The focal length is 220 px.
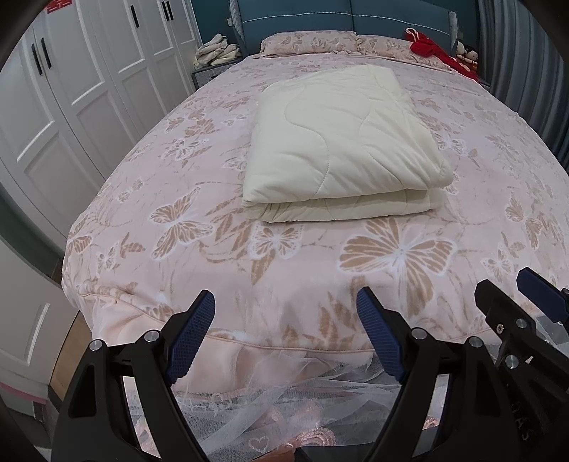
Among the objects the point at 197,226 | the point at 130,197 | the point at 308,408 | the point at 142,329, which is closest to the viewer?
the point at 308,408

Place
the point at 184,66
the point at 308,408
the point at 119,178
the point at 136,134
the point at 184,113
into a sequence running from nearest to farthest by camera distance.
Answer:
the point at 308,408, the point at 119,178, the point at 184,113, the point at 136,134, the point at 184,66

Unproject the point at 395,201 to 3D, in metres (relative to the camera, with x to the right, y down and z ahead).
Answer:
(0.137, -0.036, 0.244)

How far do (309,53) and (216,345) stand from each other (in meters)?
1.587

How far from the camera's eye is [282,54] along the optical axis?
1101mm

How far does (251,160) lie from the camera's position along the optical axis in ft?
0.797

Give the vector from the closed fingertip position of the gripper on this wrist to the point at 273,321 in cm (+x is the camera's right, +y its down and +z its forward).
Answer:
(-1.2, 5.8, 7.9)

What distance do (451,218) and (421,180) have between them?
112 millimetres

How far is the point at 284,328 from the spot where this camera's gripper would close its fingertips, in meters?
0.098

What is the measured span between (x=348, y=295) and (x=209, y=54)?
208.2cm

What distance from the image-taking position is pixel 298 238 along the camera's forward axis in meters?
0.260

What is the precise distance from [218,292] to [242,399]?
121 mm

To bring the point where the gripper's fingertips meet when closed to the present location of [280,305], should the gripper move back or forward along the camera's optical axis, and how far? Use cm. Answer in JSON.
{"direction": "forward", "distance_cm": 8.8}

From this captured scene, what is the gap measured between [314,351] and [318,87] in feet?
1.069

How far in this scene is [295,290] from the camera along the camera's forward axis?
0.225 metres

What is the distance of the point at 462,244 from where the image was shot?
220 millimetres

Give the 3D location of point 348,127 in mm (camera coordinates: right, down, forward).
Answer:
(69, -113, 213)

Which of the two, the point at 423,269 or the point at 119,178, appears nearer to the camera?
the point at 423,269

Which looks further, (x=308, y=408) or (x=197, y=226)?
(x=197, y=226)

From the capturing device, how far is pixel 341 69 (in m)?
0.279

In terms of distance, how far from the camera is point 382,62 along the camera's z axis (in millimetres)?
878

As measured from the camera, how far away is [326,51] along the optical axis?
1.063 meters

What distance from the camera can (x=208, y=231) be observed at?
0.930 feet

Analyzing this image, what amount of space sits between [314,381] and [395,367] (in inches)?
5.59

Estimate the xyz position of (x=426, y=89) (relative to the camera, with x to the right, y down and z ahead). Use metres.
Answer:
(0.562, -0.558, 0.589)

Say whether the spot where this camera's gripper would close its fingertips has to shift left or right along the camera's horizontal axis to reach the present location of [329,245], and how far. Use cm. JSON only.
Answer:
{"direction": "right", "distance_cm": 5.2}
